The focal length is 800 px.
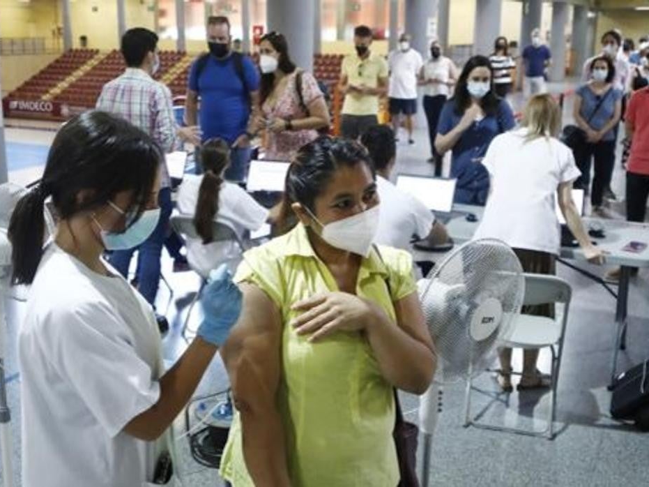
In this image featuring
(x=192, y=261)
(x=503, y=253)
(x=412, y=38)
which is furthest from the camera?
(x=412, y=38)

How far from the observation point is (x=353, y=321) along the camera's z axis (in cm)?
137

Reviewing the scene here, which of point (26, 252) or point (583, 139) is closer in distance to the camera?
point (26, 252)

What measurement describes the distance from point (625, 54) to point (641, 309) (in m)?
8.68

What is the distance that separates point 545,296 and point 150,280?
2.18 meters

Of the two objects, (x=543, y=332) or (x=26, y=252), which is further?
(x=543, y=332)

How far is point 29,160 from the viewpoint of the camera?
10832 millimetres

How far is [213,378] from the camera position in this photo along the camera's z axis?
381 cm

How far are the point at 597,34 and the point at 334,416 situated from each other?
33.3m

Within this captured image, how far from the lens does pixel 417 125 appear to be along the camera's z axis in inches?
521

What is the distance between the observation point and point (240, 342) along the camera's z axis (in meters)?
1.43

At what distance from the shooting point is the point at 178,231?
4.22 m

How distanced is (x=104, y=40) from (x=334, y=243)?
2316 centimetres

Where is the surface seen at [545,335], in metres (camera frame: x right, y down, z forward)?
(0.92, 0.38, 3.31)

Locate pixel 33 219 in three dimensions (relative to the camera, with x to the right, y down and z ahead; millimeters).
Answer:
(-552, -46, 1528)

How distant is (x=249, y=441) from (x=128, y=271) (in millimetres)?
3252

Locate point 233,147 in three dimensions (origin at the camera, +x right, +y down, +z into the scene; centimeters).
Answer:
(-60, -63, 531)

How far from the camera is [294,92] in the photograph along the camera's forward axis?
5128 millimetres

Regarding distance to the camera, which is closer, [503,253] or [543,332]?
[503,253]

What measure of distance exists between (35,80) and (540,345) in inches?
802

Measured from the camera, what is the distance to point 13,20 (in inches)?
883

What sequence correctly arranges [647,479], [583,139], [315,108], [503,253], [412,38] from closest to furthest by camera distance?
1. [503,253]
2. [647,479]
3. [315,108]
4. [583,139]
5. [412,38]

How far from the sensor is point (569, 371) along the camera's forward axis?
3.98 metres
